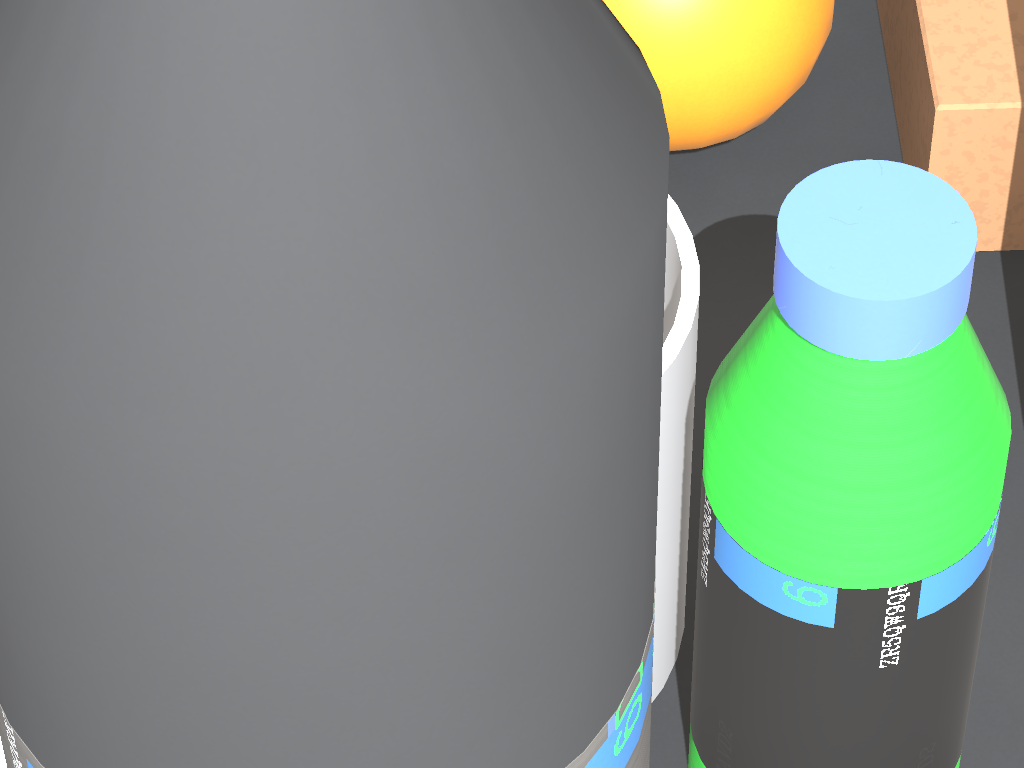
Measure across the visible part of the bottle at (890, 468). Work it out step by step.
Physical size: about 4.8 cm
Edge pixels: (703, 459), (1004, 474)
Size in pixels = sqrt((1004 - 703)^2 + (474 - 459)^2) = 301 px
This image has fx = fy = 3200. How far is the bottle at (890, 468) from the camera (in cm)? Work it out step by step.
Distance from the camera = focal length * physical size / size in pixels = 3200 * 4.8 / 301 = 51.0 cm
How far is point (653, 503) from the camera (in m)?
0.391
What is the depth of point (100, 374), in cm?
33.0
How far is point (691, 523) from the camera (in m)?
0.623
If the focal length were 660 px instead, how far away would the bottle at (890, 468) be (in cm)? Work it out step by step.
Distance from the camera = focal length * physical size / size in pixels = 660 * 4.8 / 301 = 10.5 cm
